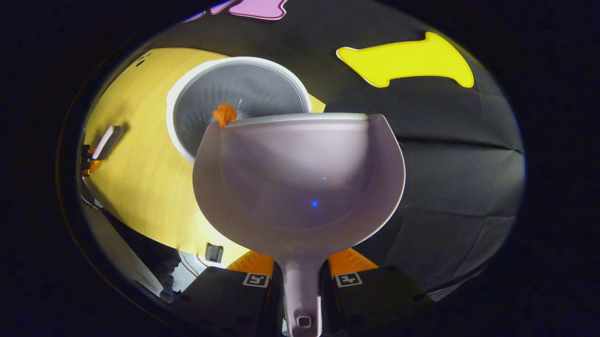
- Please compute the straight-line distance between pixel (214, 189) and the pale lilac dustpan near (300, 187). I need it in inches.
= 3.6
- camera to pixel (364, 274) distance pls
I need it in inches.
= 2.5
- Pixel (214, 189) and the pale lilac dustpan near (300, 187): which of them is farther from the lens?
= pale lilac dustpan near (300, 187)
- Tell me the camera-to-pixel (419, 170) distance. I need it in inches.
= 17.6
